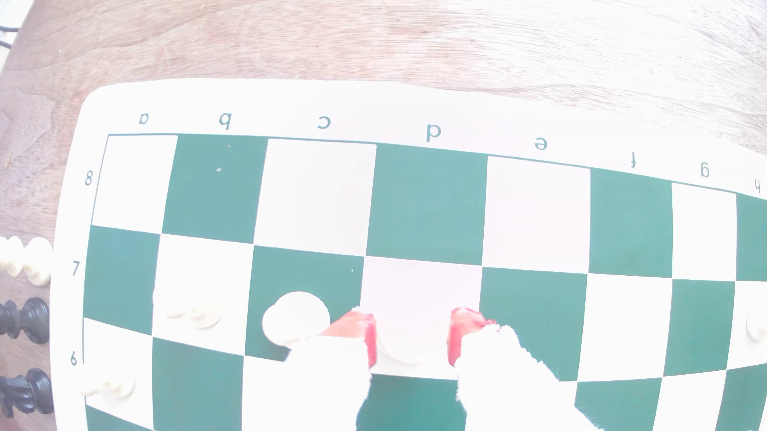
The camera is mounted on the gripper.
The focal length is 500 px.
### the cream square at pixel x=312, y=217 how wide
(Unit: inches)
The width across the cream square at pixel x=312, y=217 works out to 1.5 inches.

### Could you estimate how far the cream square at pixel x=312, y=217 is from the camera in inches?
From where the picture was taken, the cream square at pixel x=312, y=217 is about 6.2 inches away.

